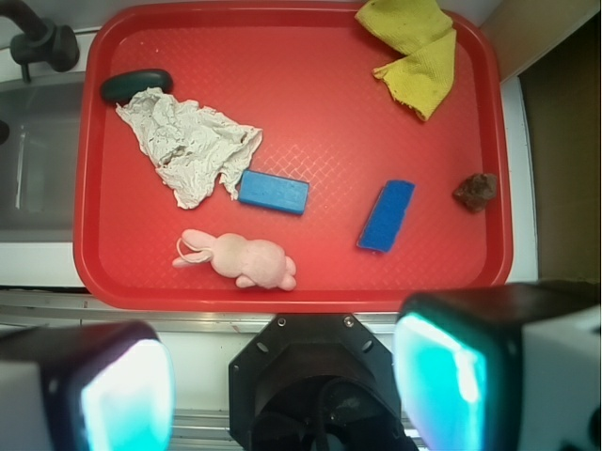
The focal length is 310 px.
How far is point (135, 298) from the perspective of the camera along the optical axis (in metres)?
0.274

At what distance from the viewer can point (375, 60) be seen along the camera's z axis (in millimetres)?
305

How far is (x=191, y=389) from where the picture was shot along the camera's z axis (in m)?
0.281

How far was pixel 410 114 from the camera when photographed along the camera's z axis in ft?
0.992

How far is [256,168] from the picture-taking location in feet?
0.971

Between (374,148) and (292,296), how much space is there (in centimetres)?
16.2

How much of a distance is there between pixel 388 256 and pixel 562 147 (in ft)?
0.644

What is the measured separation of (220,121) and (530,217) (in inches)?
12.78

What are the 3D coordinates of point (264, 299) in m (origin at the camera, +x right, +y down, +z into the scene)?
(-0.019, 0.062, 0.278)

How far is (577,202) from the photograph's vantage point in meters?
0.257

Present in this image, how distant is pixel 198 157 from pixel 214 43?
0.122 m

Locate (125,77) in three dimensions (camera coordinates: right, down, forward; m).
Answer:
(-0.154, -0.146, 0.286)

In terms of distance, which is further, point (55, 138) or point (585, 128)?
point (55, 138)

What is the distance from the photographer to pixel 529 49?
0.252 meters

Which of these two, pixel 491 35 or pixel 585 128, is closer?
pixel 585 128

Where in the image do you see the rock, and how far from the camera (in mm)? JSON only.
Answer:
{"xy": [476, 192], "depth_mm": 273}

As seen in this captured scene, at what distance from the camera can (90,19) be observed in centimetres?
29.8
